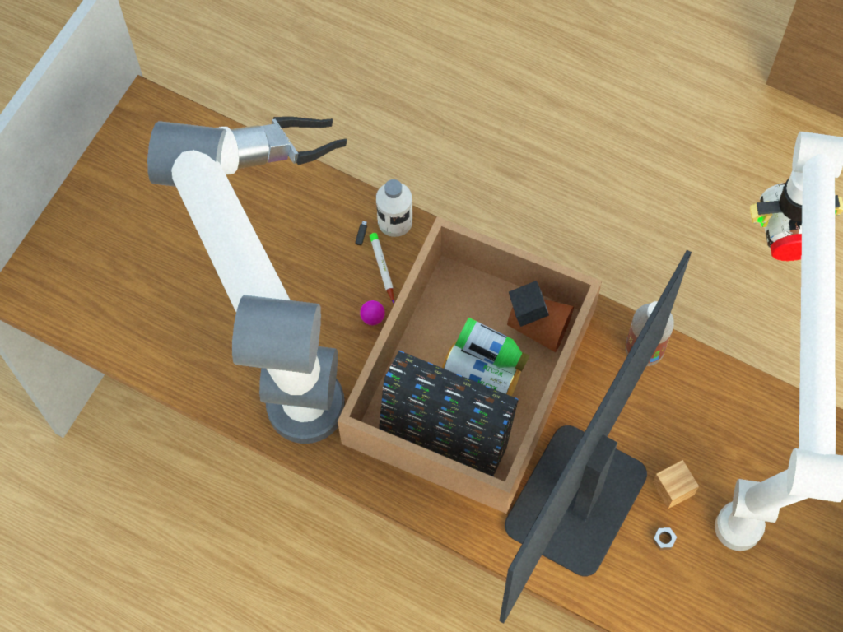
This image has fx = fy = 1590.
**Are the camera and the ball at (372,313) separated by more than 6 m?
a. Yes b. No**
b

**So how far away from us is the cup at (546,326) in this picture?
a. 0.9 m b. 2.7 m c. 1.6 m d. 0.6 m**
b

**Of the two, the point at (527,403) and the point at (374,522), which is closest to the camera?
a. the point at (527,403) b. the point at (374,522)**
a

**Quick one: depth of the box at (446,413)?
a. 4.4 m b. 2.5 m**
b

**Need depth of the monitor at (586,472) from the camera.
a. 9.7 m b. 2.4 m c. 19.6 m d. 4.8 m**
b

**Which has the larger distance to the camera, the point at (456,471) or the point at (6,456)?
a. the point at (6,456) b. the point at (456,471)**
a

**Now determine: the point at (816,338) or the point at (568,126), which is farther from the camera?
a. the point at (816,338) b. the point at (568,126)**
b

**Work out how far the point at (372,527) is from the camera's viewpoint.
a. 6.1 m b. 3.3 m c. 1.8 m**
b

